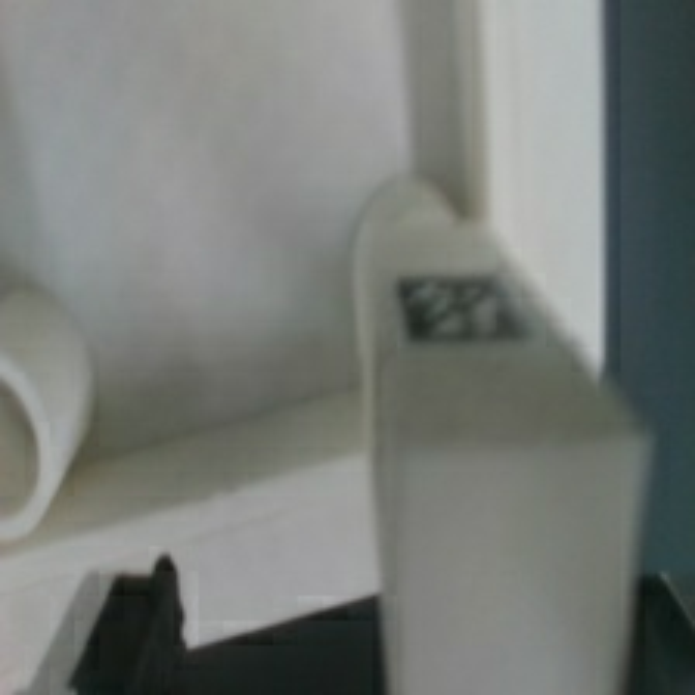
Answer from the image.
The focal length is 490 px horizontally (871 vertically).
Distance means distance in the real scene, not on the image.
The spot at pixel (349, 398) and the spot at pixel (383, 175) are 1.6 inches apart.
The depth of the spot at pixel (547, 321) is 3.3 inches.
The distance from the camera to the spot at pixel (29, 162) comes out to 5.4 inches.
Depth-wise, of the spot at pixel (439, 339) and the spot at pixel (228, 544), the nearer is the spot at pixel (439, 339).
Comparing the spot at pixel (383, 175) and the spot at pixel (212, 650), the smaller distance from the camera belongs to the spot at pixel (383, 175).
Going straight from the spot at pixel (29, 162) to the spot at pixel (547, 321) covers 5.4 inches.
